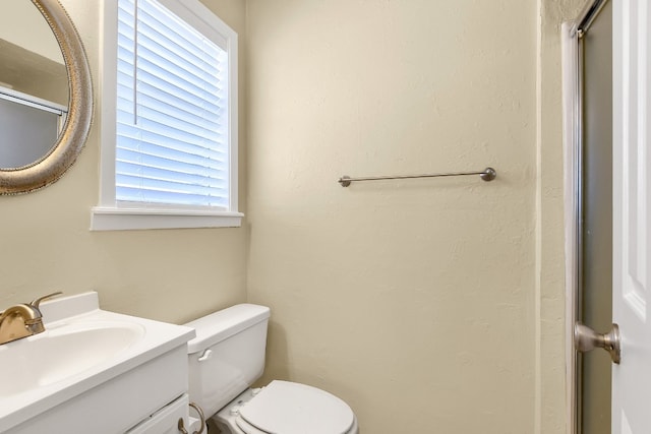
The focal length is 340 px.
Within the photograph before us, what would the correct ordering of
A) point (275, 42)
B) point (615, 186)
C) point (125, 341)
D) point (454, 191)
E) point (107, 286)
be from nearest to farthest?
1. point (615, 186)
2. point (125, 341)
3. point (107, 286)
4. point (454, 191)
5. point (275, 42)

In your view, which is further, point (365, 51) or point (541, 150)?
point (365, 51)

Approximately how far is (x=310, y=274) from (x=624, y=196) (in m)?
1.28

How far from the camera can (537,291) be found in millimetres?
1248

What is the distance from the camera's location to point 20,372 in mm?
817

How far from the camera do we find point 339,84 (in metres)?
1.57

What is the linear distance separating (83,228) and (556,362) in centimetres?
167

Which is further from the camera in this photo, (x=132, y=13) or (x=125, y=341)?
(x=132, y=13)

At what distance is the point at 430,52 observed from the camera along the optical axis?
4.61ft

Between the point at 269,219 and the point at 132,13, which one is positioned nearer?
the point at 132,13

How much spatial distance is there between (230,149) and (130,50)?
58 centimetres

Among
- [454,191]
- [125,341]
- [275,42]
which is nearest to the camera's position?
[125,341]

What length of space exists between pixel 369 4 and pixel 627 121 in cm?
132

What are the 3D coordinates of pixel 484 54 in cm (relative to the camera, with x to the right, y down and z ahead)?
(62, -64, 132)

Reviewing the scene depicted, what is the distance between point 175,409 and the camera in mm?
893

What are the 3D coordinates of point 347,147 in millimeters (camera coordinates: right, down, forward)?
(101, -320, 1562)

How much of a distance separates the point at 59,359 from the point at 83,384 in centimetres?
33

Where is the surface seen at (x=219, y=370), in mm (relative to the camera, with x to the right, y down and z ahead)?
(-406, 586, 1288)

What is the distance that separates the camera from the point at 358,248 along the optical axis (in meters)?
1.54

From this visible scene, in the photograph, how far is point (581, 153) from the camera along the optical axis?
3.52 ft

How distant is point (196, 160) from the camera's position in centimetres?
153

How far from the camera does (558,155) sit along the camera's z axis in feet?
3.95

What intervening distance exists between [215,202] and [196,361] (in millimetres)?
730
